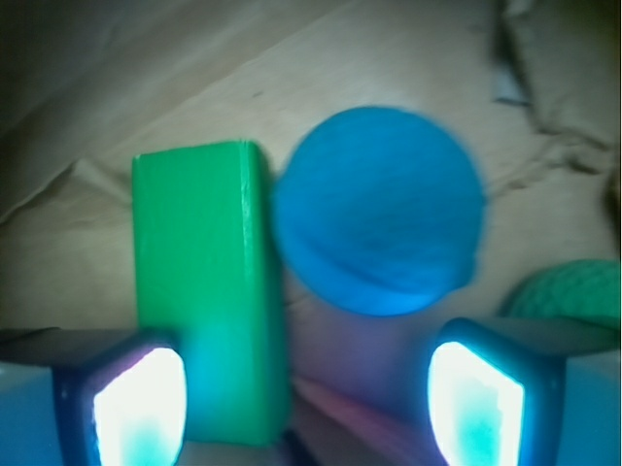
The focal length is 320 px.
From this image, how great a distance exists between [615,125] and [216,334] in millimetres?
122

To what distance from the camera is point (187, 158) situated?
78 millimetres

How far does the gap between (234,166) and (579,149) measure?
93 mm

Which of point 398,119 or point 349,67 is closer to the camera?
point 398,119

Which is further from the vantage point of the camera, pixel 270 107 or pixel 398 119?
pixel 270 107

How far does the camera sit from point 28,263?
94mm

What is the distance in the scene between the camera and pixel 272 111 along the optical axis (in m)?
0.090

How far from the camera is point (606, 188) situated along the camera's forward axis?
0.264 ft

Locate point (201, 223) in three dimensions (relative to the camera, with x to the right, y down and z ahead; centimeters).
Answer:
(-2.3, -0.3, 7.7)

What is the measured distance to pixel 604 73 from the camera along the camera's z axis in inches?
3.14

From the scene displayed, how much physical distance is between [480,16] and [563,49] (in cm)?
2.6

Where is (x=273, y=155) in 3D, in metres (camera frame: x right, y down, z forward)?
(-0.006, -0.023, 0.090)

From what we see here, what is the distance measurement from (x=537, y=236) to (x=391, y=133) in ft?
0.179

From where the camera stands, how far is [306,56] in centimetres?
9.0

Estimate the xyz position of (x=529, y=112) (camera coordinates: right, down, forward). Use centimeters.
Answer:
(6.4, -3.5, 8.3)

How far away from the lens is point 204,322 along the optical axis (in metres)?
0.076

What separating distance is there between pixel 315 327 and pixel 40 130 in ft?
0.343

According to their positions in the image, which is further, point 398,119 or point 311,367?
point 311,367

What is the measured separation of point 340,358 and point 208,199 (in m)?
0.054

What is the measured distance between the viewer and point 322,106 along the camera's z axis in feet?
0.292

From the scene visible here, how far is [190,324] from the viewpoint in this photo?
77 mm
